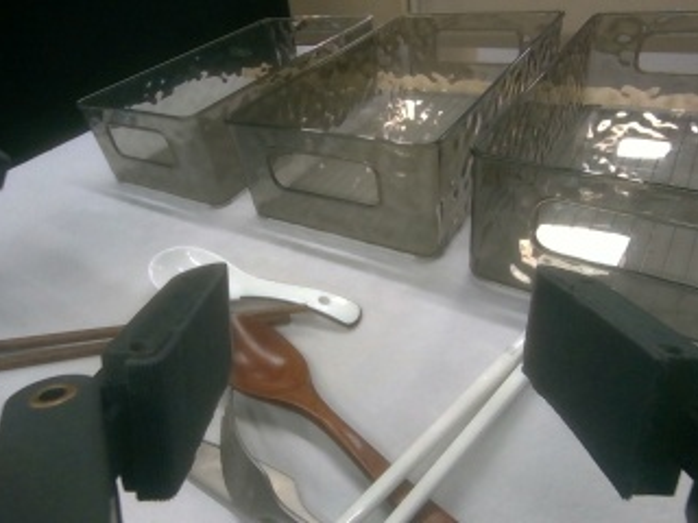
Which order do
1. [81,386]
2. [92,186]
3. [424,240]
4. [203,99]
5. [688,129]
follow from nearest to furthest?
[81,386] < [424,240] < [688,129] < [92,186] < [203,99]

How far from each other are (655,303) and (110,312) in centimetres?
30.0

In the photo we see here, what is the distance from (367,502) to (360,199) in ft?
0.75

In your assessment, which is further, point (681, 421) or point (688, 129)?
point (688, 129)

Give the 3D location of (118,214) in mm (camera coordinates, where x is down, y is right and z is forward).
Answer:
(-40, -194, 393)

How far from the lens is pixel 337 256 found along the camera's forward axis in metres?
0.31

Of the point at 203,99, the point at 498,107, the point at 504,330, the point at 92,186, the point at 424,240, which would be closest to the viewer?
the point at 504,330

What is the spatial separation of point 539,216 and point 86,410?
0.21 m

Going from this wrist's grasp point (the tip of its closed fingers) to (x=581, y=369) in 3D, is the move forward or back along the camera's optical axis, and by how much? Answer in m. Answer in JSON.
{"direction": "back", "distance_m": 0.029}

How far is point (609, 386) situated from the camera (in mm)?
76

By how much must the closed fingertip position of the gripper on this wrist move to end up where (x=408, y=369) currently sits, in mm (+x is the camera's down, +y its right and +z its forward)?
(46, 23, 119)

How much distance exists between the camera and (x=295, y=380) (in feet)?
0.71

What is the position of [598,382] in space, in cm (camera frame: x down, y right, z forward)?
(2.0, 4.1, 7.9)

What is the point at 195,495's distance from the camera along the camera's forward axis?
0.20 metres

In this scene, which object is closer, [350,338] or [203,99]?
[350,338]

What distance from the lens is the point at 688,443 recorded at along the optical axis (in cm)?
6.8

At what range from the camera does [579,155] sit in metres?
0.36

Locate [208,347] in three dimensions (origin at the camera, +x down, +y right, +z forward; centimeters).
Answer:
(1.5, -2.5, 8.3)

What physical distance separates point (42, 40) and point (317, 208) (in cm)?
50.4

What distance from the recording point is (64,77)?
1.970 feet

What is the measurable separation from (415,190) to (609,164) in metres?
0.17

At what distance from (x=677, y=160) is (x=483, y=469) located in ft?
0.92

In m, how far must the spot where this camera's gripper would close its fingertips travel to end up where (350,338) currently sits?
0.14

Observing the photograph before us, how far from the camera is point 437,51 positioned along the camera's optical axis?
47.7 centimetres

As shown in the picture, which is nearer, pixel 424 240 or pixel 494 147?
pixel 494 147

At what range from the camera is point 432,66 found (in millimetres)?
487

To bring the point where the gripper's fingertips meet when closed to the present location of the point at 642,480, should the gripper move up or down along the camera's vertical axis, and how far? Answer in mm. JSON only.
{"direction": "down", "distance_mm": 26}
